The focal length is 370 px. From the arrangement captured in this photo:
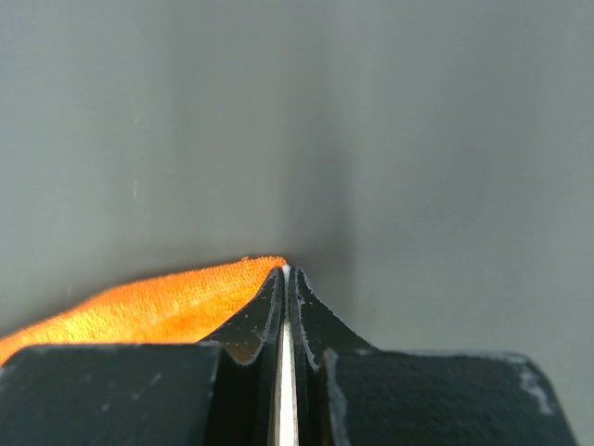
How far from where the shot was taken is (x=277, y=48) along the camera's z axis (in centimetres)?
13.6

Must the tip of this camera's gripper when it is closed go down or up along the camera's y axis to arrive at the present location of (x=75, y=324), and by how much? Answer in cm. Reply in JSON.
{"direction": "down", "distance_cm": 2.5}

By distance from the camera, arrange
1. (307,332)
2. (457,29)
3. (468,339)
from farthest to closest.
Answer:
1. (468,339)
2. (457,29)
3. (307,332)

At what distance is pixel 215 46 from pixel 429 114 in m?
0.085

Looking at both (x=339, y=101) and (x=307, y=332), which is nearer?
(x=307, y=332)

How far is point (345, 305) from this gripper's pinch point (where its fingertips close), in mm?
28

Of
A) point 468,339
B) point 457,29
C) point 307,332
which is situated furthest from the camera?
point 468,339

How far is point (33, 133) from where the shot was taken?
15.5 cm

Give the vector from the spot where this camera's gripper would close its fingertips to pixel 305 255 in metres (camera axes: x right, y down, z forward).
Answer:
(0.007, -0.008, 0.002)

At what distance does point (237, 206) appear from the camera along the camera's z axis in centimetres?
15.0

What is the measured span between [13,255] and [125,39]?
0.113m

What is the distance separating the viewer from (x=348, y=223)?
5.74 inches

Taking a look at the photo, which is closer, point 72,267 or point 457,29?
point 457,29

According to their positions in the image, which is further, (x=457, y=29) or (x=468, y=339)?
(x=468, y=339)

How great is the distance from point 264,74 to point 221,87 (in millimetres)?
18

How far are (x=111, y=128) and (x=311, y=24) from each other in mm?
91

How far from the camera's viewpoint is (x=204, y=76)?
141 mm

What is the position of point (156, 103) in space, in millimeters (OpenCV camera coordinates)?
(-57, -49, 146)

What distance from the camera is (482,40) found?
0.415ft

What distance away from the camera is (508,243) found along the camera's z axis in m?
0.139

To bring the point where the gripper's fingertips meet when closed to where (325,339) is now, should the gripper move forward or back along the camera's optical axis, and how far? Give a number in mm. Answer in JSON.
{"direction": "back", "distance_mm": 70}

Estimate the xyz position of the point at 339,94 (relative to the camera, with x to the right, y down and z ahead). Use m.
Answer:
(0.016, -0.049, 0.136)

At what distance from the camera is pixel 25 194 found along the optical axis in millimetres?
162

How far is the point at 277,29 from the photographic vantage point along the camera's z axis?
134 millimetres

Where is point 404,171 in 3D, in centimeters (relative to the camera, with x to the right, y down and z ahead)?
(4.1, -2.1, 13.9)

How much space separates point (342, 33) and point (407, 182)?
0.060m

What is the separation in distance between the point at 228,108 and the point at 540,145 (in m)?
0.117
